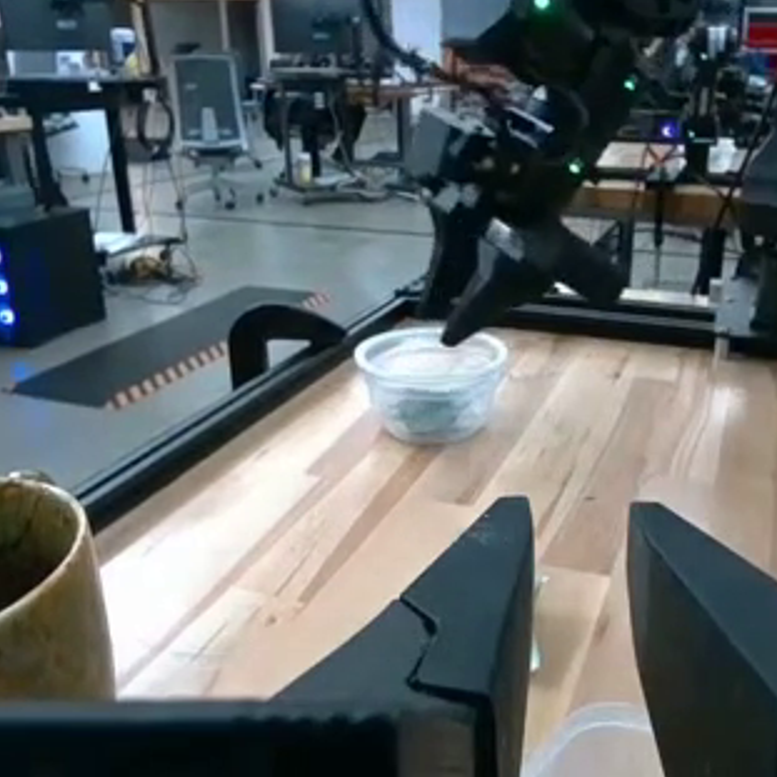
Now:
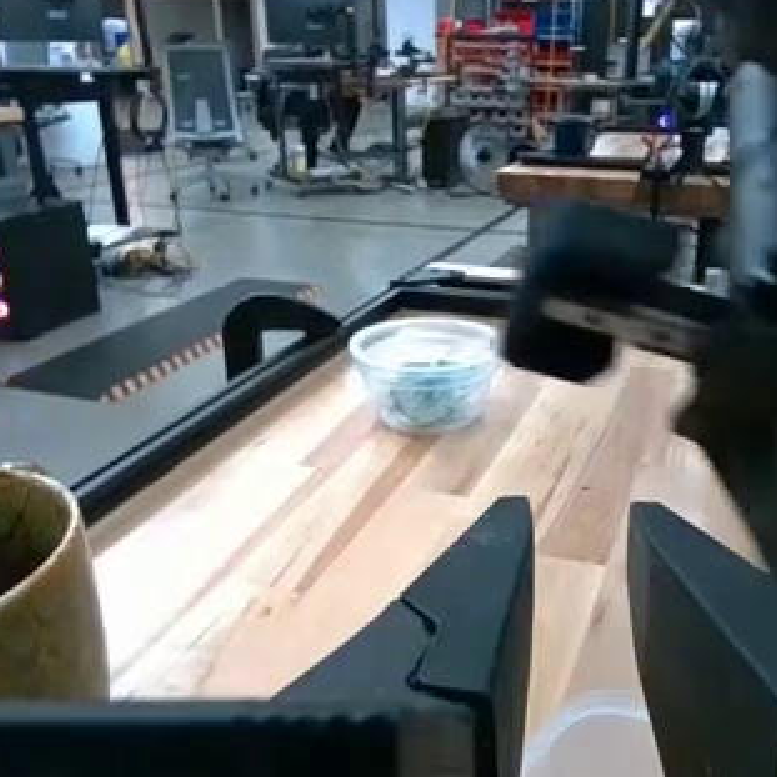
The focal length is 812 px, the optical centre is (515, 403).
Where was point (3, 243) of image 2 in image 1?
[9, 251]
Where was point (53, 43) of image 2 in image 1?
[61, 53]
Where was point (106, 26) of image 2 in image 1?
[114, 35]
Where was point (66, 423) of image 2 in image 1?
[71, 430]
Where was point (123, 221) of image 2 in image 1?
[129, 228]
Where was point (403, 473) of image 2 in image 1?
[408, 482]
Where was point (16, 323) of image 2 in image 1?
[22, 330]
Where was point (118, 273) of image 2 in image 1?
[124, 281]
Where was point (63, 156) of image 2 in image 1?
[70, 164]
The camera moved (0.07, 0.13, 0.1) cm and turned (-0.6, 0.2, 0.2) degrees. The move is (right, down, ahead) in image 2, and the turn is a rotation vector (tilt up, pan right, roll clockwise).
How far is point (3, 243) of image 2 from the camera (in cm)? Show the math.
Match in image 1: (9, 251)
Lens distortion: small
Without the rotation = (9, 251) rotated by (0.6, -0.2, -0.2) degrees = (3, 244)
Disparity in y = 244 - 243 = 1 px, too small to triangulate
Estimated depth: about 315.7 cm
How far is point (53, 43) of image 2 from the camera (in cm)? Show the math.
Match in image 1: (61, 53)
Lens distortion: small
Without the rotation = (61, 53) rotated by (0.6, -0.2, -0.2) degrees = (54, 44)
Disparity in x = 54 - 53 = 1 px, too small to triangulate
Estimated depth: about 333.2 cm
